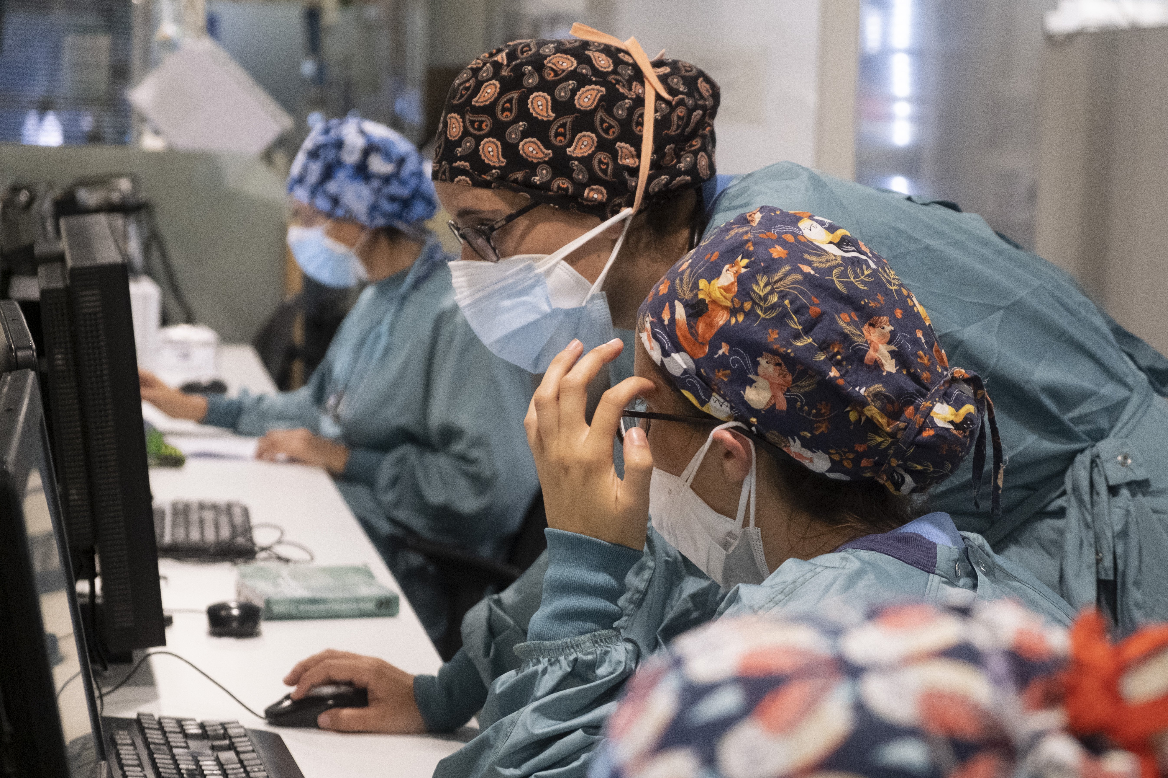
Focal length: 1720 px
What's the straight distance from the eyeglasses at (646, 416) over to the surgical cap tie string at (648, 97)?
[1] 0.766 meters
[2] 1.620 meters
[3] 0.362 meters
3
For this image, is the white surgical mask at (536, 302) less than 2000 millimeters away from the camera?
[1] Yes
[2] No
1
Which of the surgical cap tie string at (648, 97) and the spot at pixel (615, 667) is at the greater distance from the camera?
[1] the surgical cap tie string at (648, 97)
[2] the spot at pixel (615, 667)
1
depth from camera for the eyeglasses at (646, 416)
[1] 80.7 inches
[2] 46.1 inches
2
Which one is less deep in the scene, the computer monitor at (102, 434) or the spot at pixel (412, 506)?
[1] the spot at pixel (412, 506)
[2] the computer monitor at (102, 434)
2
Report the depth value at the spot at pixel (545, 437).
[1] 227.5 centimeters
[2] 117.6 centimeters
2
